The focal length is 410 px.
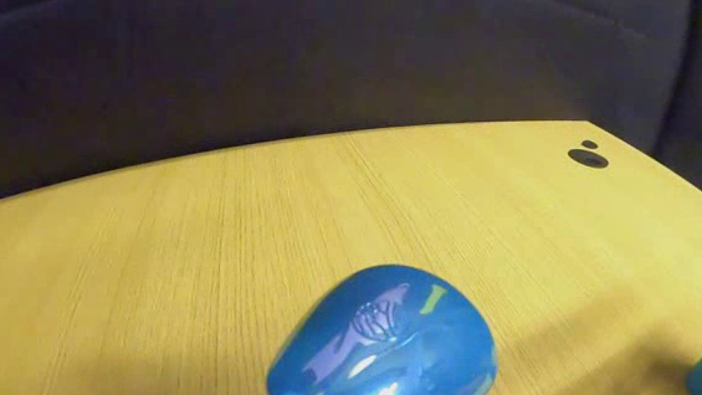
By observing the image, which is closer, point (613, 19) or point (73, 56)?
point (73, 56)

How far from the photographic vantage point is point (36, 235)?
1.036 ft

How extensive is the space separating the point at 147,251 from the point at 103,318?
0.079m

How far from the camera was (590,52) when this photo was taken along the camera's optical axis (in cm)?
48.7

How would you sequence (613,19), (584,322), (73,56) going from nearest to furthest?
(584,322) < (73,56) < (613,19)

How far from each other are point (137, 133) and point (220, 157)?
10.2cm

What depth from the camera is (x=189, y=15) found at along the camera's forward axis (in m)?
0.323

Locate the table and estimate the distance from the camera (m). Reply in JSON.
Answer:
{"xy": [157, 297], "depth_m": 0.253}

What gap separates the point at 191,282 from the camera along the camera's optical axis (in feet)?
0.879

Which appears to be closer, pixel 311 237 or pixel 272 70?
pixel 311 237

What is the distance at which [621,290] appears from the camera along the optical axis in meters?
0.253

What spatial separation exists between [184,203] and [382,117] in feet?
0.830

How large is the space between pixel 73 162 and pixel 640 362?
56.7 centimetres

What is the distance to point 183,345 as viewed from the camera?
0.711 ft

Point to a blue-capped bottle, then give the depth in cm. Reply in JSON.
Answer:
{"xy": [382, 370], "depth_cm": 6.9}

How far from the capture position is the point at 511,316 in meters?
0.236

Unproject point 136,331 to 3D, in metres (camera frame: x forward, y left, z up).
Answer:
(0.225, 0.144, -0.094)

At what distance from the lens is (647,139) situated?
0.654 m

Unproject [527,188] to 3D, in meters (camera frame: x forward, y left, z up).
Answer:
(0.384, -0.179, 0.015)
